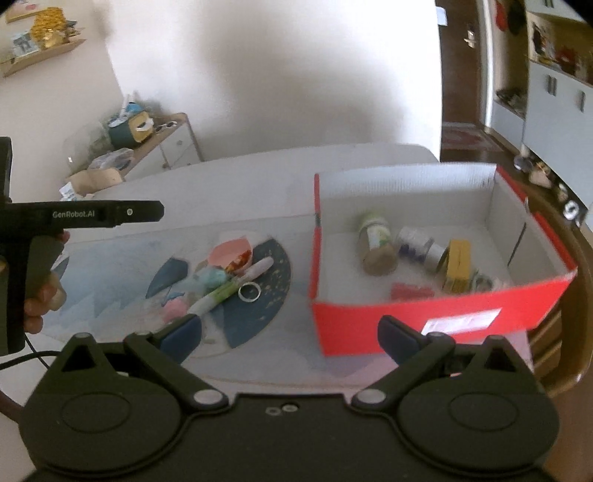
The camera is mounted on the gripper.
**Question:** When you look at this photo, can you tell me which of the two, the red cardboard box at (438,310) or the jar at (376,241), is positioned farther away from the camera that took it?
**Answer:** the jar

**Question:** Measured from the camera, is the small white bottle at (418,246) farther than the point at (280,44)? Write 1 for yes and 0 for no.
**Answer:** 0

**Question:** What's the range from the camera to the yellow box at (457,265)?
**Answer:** ~29.7 cm

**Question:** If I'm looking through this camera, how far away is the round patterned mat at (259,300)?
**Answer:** ~36.3 cm

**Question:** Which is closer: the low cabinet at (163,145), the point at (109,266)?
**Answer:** the point at (109,266)

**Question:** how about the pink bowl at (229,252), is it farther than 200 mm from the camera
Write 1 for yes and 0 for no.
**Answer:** 1

